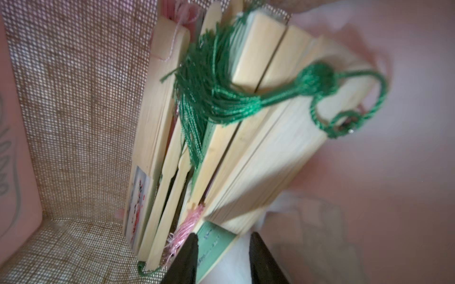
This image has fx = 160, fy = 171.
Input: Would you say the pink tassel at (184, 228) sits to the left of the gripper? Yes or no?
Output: Yes
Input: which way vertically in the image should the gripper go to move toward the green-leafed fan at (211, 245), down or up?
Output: Down
